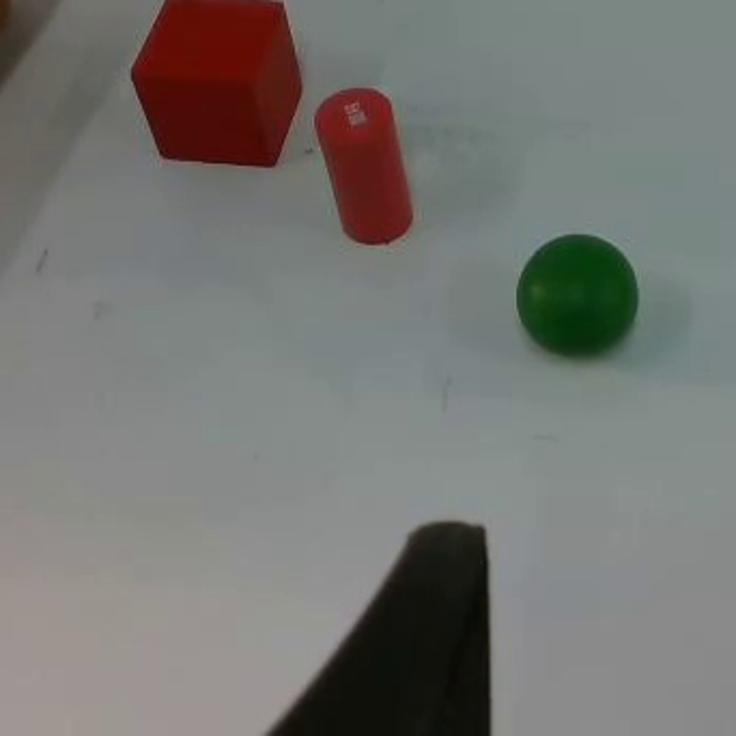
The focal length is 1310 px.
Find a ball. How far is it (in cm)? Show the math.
Position in the image: (577, 285)
Opposite edges: (517, 295), (638, 295)
Apparent size = 638 - 517 = 121 px
Actual size: about 4.2 cm
Depth = focal length * actual size / apparent size = 1310 * 4.2 / 121 = 45.5 cm
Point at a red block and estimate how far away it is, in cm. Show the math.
Position in the image: (218, 85)
Opposite edges: (132, 75), (299, 85)
Apparent size = sqrt((299 - 132)^2 + (85 - 75)^2) = 167 px
Actual size: about 7.0 cm
Depth = focal length * actual size / apparent size = 1310 * 7.0 / 167 = 54.9 cm
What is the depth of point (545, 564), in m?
0.41
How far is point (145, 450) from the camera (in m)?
0.45
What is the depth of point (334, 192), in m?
0.49
